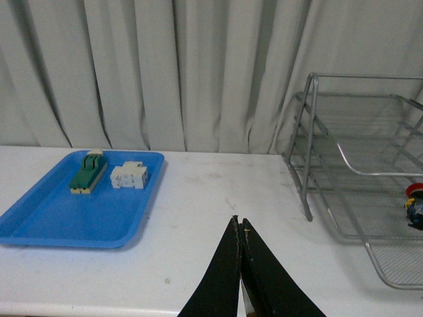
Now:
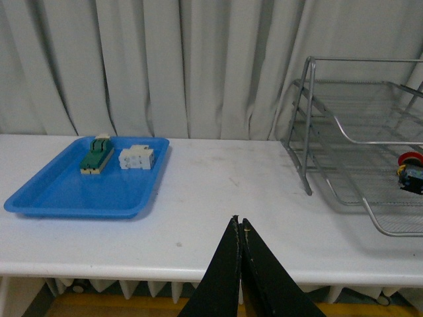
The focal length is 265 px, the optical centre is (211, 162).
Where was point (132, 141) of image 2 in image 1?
[126, 156]
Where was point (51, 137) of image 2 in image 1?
[44, 148]
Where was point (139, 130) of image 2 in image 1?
[134, 142]
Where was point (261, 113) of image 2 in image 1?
[261, 127]
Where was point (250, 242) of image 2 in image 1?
on the gripper
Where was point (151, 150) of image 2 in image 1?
[144, 168]
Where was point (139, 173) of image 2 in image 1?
[132, 193]
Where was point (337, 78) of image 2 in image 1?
[342, 92]
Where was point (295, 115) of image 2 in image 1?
[297, 131]
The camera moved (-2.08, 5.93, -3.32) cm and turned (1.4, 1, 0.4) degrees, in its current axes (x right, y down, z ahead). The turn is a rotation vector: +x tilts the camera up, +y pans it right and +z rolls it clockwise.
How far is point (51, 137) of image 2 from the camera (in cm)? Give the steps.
Same point in image 1: (44, 148)
Lens distortion: small
Without the rotation = (44, 148) rotated by (-1.4, -1, -0.4) degrees = (38, 156)
Shift in y = 156 - 137 = 19 px
Pixels from centre = 156 - 162 = -6 px
Depth = (focal length · move down - pixels from centre · move ahead) / shift = (265 · 5.93 - (-6) · (-3.32)) / 19 = (1571.45 - 19.92) / 19 = 1551.53 / 19 = 81.7 cm
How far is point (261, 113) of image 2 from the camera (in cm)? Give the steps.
Same point in image 1: (261, 127)
Lens distortion: small
Without the rotation = (261, 127) rotated by (-1.4, -1, -0.4) degrees = (256, 133)
Shift in y = 133 - 113 = 20 px
Pixels from centre = 133 - 162 = -29 px
Depth = (focal length · move down - pixels from centre · move ahead) / shift = (265 · 5.93 - (-29) · (-3.32)) / 20 = (1571.45 - 96.28) / 20 = 1475.17 / 20 = 73.8 cm
